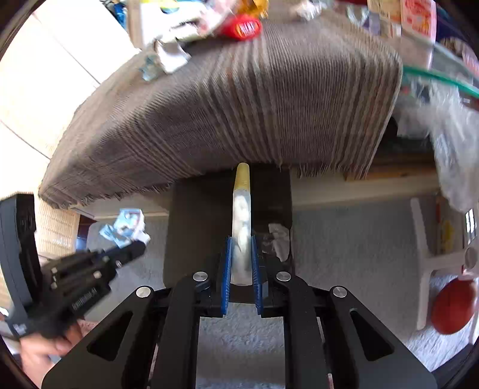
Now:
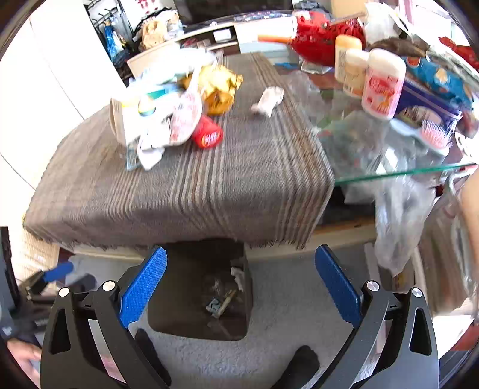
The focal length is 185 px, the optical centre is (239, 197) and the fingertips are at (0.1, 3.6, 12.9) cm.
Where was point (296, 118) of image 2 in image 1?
[341, 20]
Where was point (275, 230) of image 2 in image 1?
[334, 139]
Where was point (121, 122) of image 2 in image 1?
[138, 21]
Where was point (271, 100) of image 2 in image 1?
[310, 7]
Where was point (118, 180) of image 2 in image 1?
[132, 96]
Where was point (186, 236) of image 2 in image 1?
[215, 158]
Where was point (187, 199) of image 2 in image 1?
[222, 76]
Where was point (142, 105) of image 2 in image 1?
[164, 2]
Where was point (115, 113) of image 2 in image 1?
[133, 12]
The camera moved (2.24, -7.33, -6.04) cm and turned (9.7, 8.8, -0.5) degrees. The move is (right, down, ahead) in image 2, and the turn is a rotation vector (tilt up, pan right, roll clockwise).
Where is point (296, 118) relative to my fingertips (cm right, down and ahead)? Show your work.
Match in image 1: (341, 20)
Lens distortion: too large to triangulate
Estimated depth ≈ 22.0 cm
Right of the camera ≈ 7.5 cm
Down from the camera ≈ -10.4 cm
From the fingertips = (right, down, depth) - fingertips = (7.5, -10.4, 22.0) - (0.1, 3.6, 12.9) = (7.4, -14.0, 9.1) cm
Between the fingers? no
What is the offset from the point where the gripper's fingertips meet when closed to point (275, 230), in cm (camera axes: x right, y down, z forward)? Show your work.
Match in image 1: (334, 139)
Lens distortion: too large to triangulate
Estimated depth ≈ 24.8 cm
Right of the camera ≈ 5.0 cm
Down from the camera ≈ 4.5 cm
From the fingertips = (right, down, depth) - fingertips = (5.0, 4.5, 24.8) - (0.1, 3.6, 12.9) = (4.9, 0.9, 11.9) cm
Between the fingers? no
